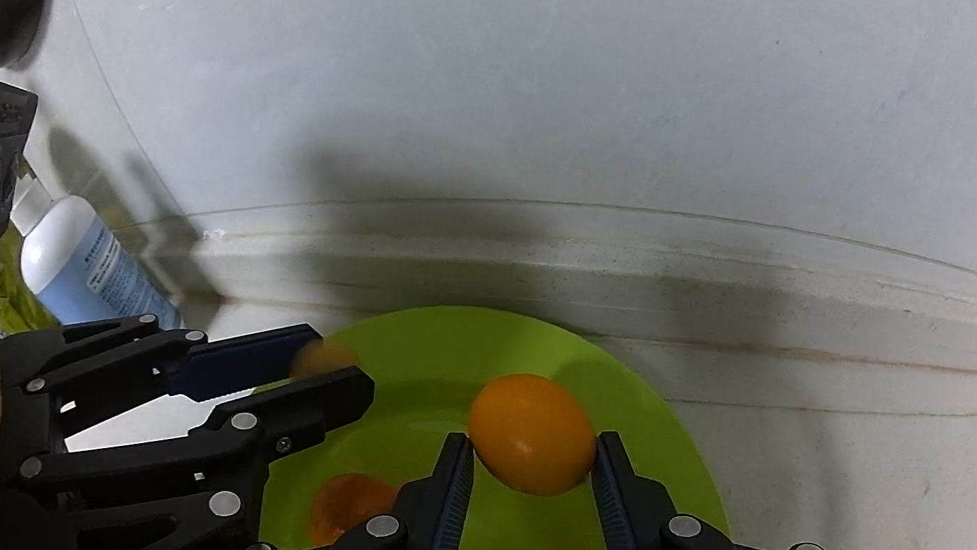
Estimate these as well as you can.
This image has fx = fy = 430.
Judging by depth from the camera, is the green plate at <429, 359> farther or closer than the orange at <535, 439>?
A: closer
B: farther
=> B
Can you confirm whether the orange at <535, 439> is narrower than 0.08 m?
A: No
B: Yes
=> B
